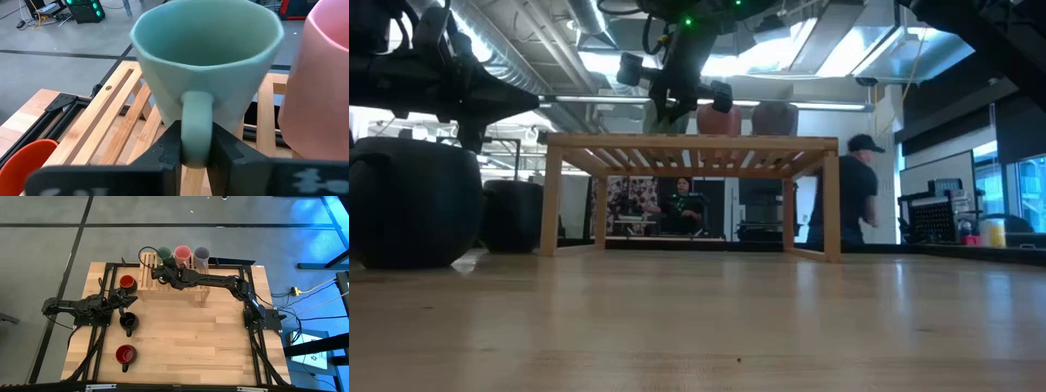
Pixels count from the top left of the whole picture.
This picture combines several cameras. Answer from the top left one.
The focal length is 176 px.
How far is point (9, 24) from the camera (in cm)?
341.8
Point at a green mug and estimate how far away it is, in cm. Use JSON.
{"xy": [204, 59], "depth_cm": 14.7}
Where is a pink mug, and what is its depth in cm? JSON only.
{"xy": [322, 87], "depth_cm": 8.9}
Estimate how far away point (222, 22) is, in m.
0.125
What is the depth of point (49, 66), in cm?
217.2
